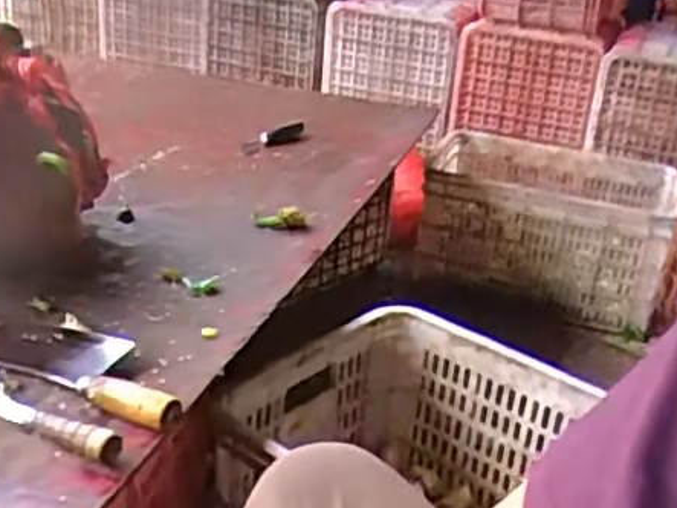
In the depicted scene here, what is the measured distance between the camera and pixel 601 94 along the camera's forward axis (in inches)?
71.55

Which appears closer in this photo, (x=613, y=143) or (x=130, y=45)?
(x=613, y=143)

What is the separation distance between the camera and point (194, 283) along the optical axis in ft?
3.18

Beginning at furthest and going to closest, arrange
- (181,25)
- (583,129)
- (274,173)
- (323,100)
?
(181,25), (583,129), (323,100), (274,173)

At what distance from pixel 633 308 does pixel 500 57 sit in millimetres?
618

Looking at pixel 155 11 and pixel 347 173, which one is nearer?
pixel 347 173

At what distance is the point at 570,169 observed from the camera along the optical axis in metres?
1.82

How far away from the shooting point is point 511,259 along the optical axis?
1.64 meters

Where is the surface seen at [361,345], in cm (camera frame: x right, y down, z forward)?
(2.8, 11.0, 103.5)

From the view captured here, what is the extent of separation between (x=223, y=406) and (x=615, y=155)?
3.930ft

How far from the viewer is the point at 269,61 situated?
2.01 metres

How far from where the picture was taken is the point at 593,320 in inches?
64.12

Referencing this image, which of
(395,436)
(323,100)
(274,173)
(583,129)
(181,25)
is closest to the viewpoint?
(395,436)

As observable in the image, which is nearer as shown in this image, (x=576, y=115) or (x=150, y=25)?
(x=576, y=115)

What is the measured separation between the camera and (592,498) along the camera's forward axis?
0.30 meters

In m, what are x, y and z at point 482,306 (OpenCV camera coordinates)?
(0.280, 0.103, 1.659)

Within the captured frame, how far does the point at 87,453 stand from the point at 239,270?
1.159 feet

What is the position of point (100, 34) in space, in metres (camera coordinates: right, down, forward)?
(-0.663, -0.610, 2.388)

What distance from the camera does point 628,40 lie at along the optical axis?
184.1 cm

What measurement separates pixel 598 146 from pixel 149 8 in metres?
1.18

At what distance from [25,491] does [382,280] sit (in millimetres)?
1040

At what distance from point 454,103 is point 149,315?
1.20 m

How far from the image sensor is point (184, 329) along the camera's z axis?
885mm
